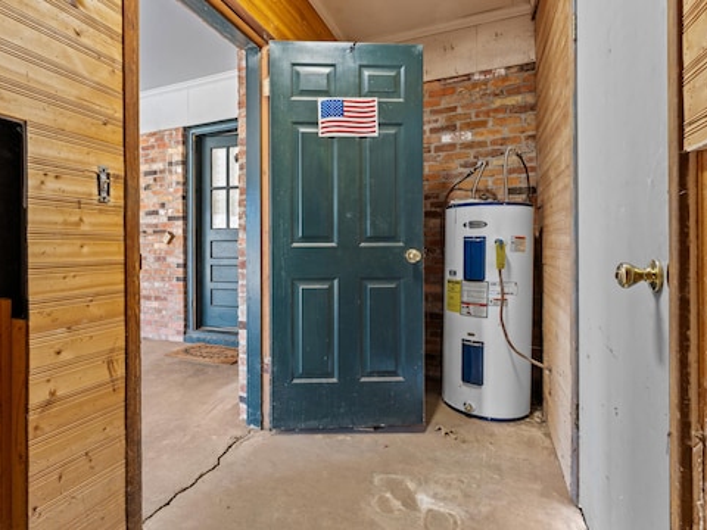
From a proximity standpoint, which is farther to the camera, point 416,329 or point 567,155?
point 416,329

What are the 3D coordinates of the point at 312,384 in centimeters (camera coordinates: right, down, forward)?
(-24, 67, 230)

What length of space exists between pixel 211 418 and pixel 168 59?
322cm

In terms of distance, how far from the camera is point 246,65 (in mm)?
2289

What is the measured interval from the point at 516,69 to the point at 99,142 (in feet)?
9.06

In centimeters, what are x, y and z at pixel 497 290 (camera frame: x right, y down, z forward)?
(83, 15, 250)

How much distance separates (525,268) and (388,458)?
52.4 inches

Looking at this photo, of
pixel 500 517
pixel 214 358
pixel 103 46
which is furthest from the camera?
pixel 214 358

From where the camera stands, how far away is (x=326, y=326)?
2.32 metres

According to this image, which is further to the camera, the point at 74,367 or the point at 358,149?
the point at 358,149

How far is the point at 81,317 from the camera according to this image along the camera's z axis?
1141 millimetres

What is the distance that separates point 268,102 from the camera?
7.39ft

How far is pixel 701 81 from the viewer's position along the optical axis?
65cm

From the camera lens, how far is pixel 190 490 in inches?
67.4

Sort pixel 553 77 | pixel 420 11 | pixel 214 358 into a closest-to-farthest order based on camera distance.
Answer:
1. pixel 553 77
2. pixel 420 11
3. pixel 214 358

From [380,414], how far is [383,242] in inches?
38.1

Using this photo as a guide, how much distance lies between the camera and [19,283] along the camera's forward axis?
1000 millimetres

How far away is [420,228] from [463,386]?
1024 mm

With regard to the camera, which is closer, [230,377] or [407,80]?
[407,80]

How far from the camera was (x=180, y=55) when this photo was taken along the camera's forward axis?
3.61m

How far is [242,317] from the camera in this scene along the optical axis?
2.38 m

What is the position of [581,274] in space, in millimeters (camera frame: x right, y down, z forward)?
(834, 36, 1614)

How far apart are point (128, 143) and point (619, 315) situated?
156 centimetres
